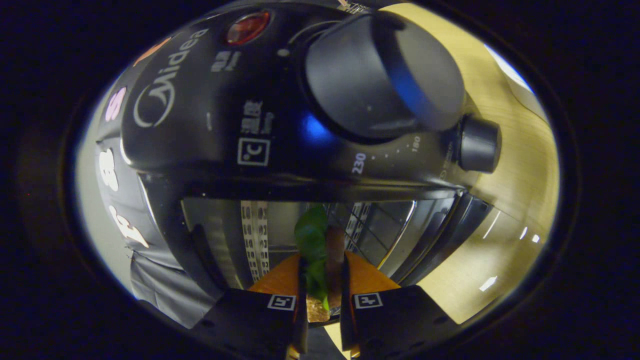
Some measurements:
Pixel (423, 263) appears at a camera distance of 149 millimetres.
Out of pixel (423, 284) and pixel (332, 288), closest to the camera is pixel (332, 288).
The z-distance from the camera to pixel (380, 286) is 74 millimetres.
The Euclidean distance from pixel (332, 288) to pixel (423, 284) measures 141 millimetres.
